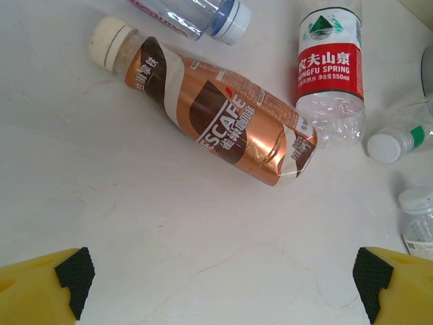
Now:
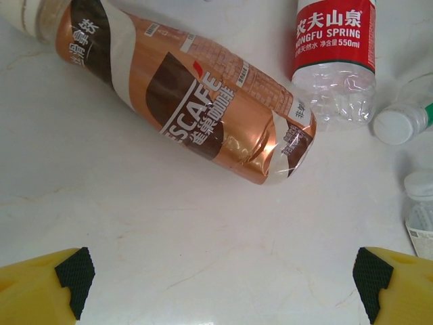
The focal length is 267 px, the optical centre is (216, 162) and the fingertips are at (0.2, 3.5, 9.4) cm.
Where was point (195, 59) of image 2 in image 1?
[227, 86]
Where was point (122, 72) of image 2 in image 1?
[173, 94]
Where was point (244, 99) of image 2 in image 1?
[262, 114]
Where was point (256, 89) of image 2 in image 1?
[270, 107]
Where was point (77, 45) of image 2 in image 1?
[142, 75]
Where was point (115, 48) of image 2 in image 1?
[169, 77]
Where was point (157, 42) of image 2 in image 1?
[199, 73]
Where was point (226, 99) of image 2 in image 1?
[249, 114]
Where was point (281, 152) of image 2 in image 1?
[290, 156]
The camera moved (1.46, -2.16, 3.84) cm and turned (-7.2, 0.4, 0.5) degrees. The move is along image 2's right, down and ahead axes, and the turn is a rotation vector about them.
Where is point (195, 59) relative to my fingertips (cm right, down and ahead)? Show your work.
In image 1: (227, 86)
Lens distortion: small
Without the rotation = (227, 86) rotated by (7.2, -0.4, -0.5) degrees = (225, 48)
Parallax in x = 225 - 195 = 30 px
Pixels from centre = 225 - 216 = 9 px
Depth = (focal length · move right - pixels from centre · move ahead) / parallax = (267 · 1.46 - 9 · 3.84) / 30 = (389.82 - 34.56) / 30 = 355.26 / 30 = 11.8 cm
Right of the camera = (x - centre x) · depth / focal length = (195 - 216) · 11.8 / 267 = -0.9 cm
Down from the camera = (y - centre y) · depth / focal length = (59 - 162) · 11.8 / 267 = -4.6 cm
Offset = (right, down, depth) - fingertips = (-0.9, -4.6, 11.8) - (0.2, 3.5, 9.4) = (-1.1, -8.1, 2.4) cm
Would the fingertips close on that exact spot? no
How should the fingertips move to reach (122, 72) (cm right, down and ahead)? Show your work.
In image 1: (173, 94)
Lens distortion: small
Without the rotation = (173, 94) rotated by (7.2, -0.4, -0.5) degrees = (168, 57)
Parallax in x = 168 - 122 = 46 px
Pixels from centre = 168 - 216 = -48 px
Depth = (focal length · move right - pixels from centre · move ahead) / parallax = (267 · 1.46 - (-48) · 3.84) / 46 = (389.82 - (-184.32)) / 46 = 574.14 / 46 = 12.5 cm
Right of the camera = (x - centre x) · depth / focal length = (122 - 216) · 12.5 / 267 = -4.4 cm
Down from the camera = (y - centre y) · depth / focal length = (72 - 162) · 12.5 / 267 = -4.2 cm
Offset = (right, down, depth) - fingertips = (-4.4, -4.2, 12.5) - (0.2, 3.5, 9.4) = (-4.6, -7.7, 3.1) cm
Would the fingertips close on that exact spot? no
